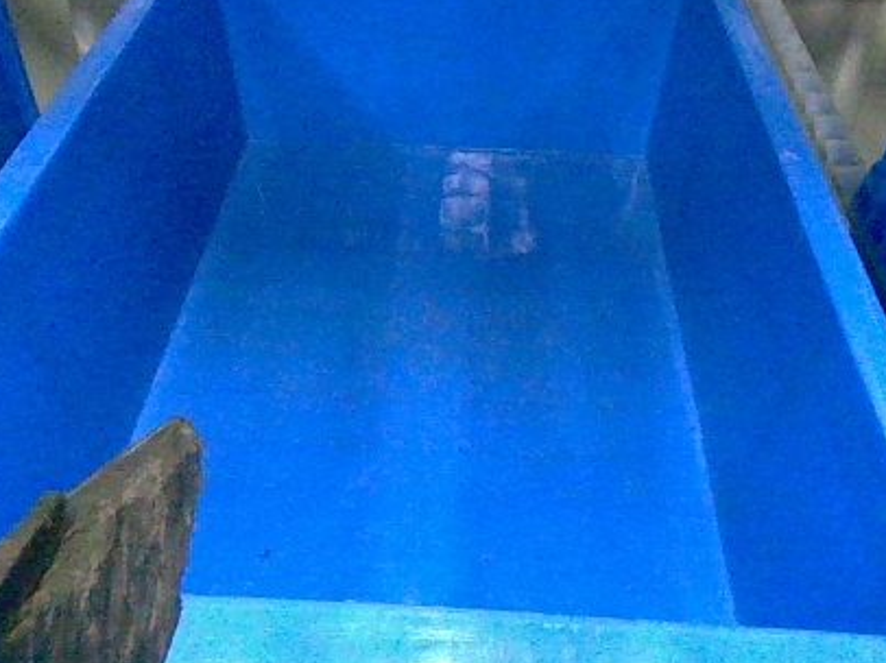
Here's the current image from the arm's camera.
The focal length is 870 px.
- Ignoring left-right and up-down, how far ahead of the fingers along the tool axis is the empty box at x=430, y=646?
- The approach-axis offset between the TCP and the empty box at x=430, y=646 is 60 millimeters.
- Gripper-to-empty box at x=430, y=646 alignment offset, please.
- To line the gripper up with the empty box at x=430, y=646, it should move 19 millimeters left and 116 millimeters down.
